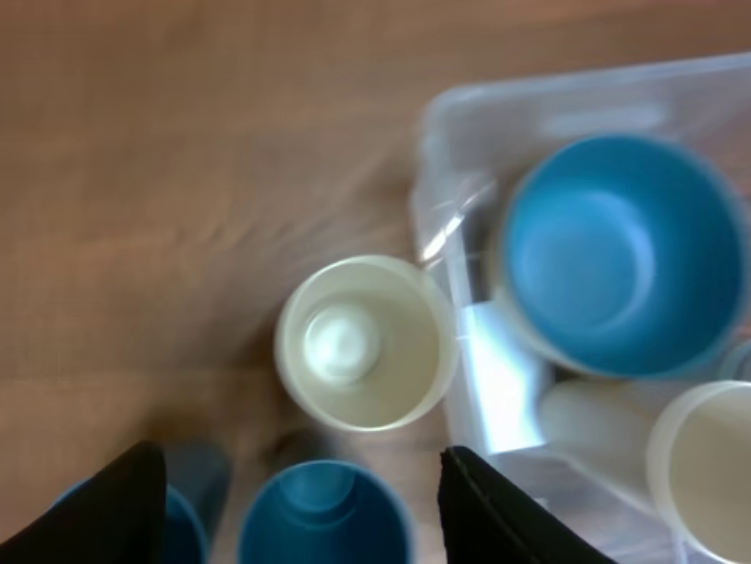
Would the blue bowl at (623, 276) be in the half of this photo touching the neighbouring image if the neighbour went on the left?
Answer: No
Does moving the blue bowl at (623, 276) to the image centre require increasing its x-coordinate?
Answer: No
